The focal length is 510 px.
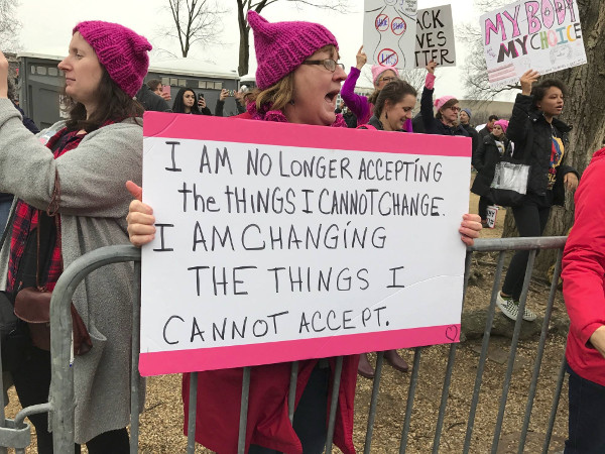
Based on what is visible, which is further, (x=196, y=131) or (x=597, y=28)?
(x=597, y=28)

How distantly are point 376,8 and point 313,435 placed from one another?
444 centimetres

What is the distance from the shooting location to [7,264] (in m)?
1.90

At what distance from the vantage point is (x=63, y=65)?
1881 millimetres

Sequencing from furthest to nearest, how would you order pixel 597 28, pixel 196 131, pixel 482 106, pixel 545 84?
pixel 482 106
pixel 597 28
pixel 545 84
pixel 196 131

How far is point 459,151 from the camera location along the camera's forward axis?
1696mm

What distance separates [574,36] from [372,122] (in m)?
1.59

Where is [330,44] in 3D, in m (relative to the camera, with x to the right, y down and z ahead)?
(0.09, -0.61, 1.69)

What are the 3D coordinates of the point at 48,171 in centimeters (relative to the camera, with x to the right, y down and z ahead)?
(-79, -17, 158)

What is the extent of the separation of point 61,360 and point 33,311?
1.31 feet

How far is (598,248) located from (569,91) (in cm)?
446

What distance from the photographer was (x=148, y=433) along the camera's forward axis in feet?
10.1

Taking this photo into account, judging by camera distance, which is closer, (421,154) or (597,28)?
(421,154)

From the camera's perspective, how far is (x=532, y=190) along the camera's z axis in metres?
4.35

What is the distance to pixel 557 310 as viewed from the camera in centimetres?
492

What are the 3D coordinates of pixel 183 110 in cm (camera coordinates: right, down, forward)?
(-178, -173, 757)

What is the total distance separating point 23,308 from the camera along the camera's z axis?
168cm

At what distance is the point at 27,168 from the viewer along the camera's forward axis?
5.16ft

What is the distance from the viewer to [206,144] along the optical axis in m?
1.34

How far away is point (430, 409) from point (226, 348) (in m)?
2.53

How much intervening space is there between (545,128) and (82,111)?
12.3ft

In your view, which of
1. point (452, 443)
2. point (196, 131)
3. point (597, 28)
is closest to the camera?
point (196, 131)

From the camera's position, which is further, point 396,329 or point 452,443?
point 452,443
